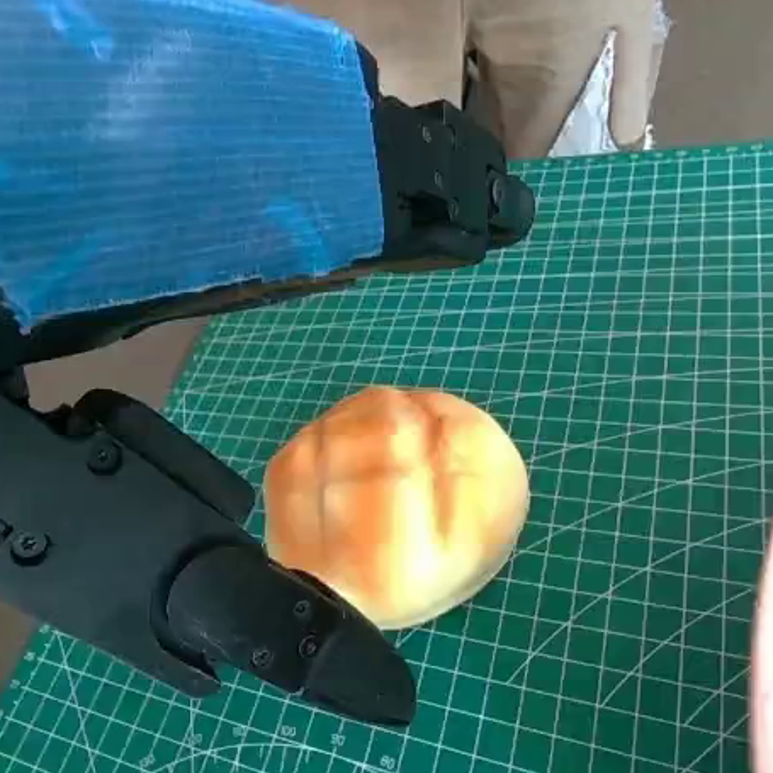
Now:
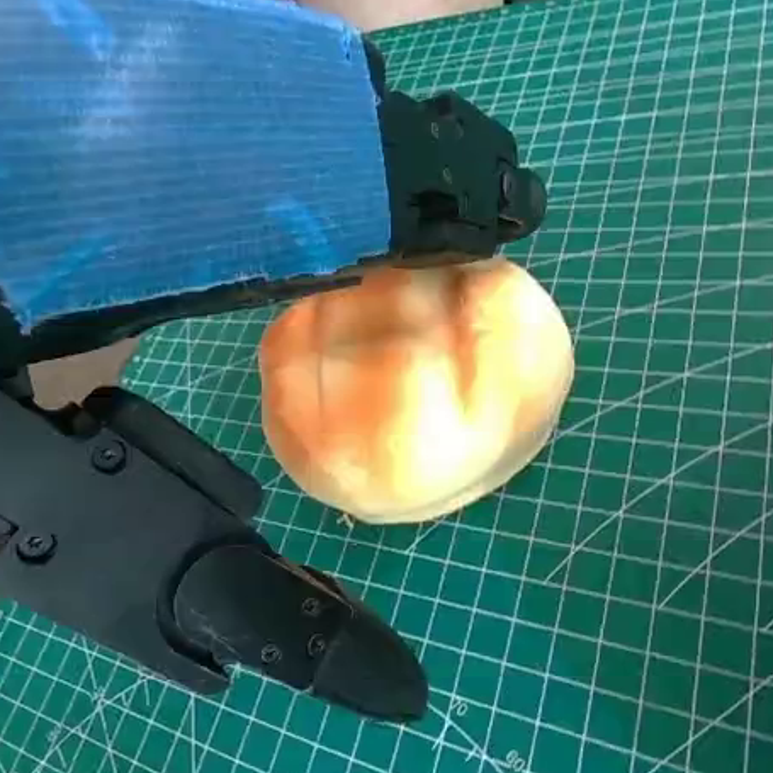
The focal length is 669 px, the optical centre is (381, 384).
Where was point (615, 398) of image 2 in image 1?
[564, 522]
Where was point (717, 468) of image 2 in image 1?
[646, 585]
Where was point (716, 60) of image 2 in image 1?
[641, 232]
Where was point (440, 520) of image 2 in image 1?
[418, 627]
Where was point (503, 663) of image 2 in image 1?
[474, 756]
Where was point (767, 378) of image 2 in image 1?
[684, 509]
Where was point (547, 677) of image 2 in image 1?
[511, 767]
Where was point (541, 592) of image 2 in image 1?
[504, 692]
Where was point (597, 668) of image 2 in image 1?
[551, 759]
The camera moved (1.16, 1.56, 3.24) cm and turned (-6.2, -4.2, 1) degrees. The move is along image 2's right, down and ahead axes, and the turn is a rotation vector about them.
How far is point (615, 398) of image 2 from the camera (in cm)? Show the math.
Same point in image 1: (564, 522)
Lens distortion: small
Without the rotation = (564, 522) rotated by (6.2, 4.2, -1) degrees = (616, 447)
Shift in y = 447 - 398 = 49 px
Pixels from centre = 447 - 384 = 63 px
Depth = (focal length * move down - pixels from centre * move ahead) / shift = (669 * 1.56 - 63 * 3.24) / 49 = (1043.64 - 204.12) / 49 = 839.52 / 49 = 17.1 cm
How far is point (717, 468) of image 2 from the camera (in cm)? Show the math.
Same point in image 1: (646, 585)
Lens distortion: small
Without the rotation = (646, 585) rotated by (6.2, 4.2, -1) degrees = (700, 508)
Shift in y = 508 - 468 = 40 px
Pixels from centre = 508 - 384 = 124 px
Depth = (focal length * move down - pixels from centre * move ahead) / shift = (669 * 1.56 - 124 * 3.24) / 40 = (1043.64 - 401.76) / 40 = 641.88 / 40 = 16.0 cm
